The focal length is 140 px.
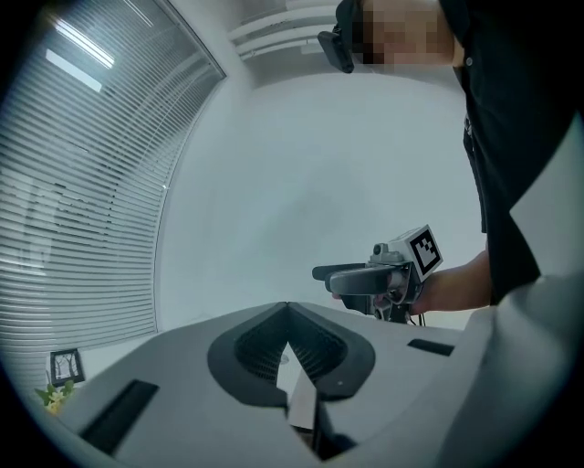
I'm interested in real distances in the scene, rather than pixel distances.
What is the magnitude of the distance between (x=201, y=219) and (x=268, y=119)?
744 millimetres

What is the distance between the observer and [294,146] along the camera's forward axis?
2.178 feet

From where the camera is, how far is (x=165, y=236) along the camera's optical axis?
508mm

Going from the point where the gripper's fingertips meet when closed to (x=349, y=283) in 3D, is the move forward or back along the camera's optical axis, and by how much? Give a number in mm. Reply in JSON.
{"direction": "forward", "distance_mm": 34}

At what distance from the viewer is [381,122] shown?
53.5 cm

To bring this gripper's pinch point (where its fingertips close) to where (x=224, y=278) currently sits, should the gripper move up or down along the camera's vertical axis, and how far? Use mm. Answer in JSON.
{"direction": "down", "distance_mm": 172}

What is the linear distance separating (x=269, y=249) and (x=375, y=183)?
22.20 inches

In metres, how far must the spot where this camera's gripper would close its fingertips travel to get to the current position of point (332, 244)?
0.477

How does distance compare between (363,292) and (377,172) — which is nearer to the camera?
(363,292)

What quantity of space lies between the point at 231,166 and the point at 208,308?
32.31 inches

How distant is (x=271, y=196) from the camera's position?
654 mm

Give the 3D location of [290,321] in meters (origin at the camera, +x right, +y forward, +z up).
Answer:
(-0.001, 0.096, -0.067)

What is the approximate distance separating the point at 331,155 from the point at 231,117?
0.791m

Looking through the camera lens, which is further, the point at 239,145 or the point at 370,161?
the point at 239,145

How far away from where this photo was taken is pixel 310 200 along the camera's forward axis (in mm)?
609

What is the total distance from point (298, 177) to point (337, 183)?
0.604 feet

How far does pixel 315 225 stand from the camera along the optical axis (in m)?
0.591

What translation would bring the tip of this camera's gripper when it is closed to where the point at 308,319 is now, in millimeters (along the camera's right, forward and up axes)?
(3, -29, -2)

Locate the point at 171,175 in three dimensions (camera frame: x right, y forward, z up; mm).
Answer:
(-579, 504, 287)

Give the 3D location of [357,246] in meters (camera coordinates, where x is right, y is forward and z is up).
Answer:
(0.266, 0.527, -0.047)

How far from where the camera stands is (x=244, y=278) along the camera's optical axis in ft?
2.076

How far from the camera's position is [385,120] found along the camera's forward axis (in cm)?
52.9

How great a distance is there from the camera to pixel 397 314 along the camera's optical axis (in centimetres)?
15.5

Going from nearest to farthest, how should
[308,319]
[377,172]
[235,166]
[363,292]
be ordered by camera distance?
[308,319], [363,292], [377,172], [235,166]

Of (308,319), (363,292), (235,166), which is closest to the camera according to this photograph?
(308,319)

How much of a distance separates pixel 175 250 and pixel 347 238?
0.805 m

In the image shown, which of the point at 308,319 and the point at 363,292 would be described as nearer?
the point at 308,319
